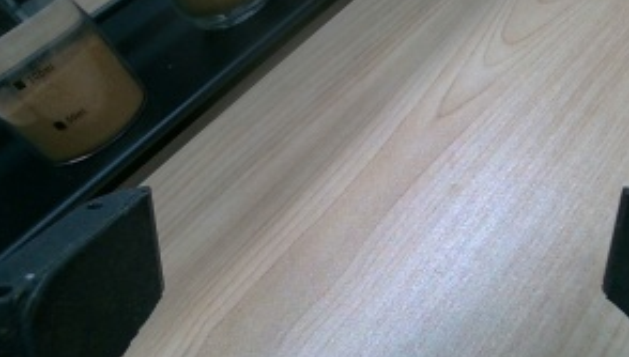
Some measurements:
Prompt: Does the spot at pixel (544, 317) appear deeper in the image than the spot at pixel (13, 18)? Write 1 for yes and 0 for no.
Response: 0

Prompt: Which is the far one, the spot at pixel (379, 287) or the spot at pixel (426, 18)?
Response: spot at pixel (426, 18)

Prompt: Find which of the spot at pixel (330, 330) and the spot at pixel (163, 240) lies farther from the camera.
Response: spot at pixel (163, 240)

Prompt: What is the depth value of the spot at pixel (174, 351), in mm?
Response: 131

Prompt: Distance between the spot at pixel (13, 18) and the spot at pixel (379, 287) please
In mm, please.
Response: 151

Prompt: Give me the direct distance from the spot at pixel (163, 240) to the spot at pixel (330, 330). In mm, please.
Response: 73

